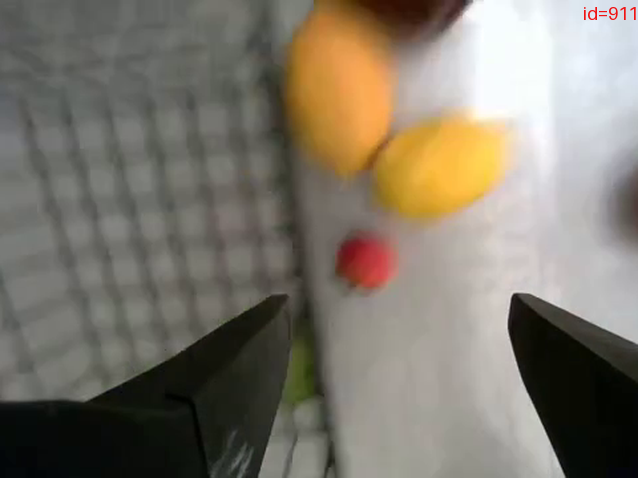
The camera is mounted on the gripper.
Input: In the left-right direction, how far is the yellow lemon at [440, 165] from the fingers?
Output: 26 mm to the right.
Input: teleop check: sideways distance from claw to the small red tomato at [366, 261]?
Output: 9 mm to the left.
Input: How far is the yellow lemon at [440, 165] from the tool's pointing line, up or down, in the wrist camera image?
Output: 19 mm up.
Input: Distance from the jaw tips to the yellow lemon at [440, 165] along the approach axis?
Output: 107 mm.
